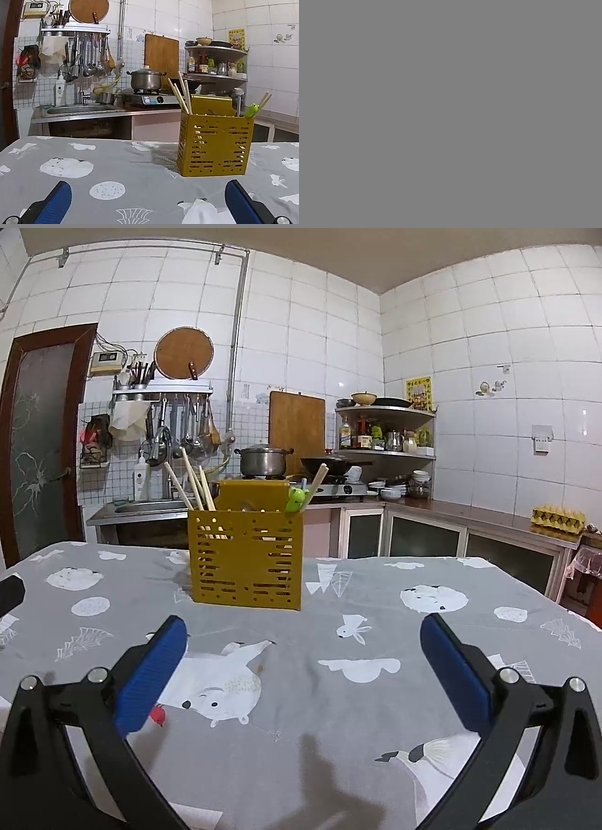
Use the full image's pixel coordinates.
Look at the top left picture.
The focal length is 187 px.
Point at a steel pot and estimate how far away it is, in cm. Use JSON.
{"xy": [145, 80], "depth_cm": 139.9}
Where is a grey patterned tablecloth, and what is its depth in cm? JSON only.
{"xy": [117, 180], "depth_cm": 34.6}
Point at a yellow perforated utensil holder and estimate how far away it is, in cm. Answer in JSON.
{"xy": [215, 145], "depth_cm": 36.3}
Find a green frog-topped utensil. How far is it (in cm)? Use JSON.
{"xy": [251, 110], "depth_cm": 34.4}
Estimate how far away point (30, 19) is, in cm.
111.6
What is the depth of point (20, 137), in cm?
131.7
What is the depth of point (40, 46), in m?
1.15
